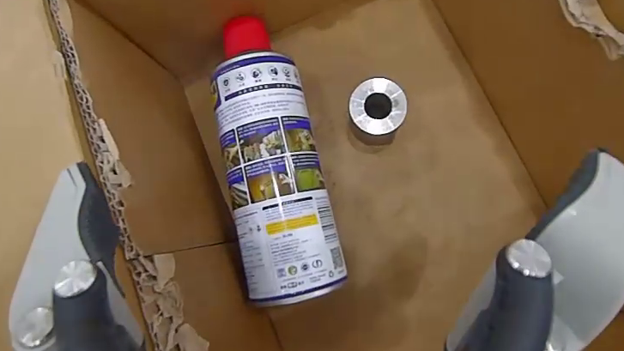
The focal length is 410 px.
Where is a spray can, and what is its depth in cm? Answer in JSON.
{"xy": [277, 167], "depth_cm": 25.2}
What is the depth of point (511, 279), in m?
0.074
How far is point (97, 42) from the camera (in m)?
0.212
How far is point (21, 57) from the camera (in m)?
0.179
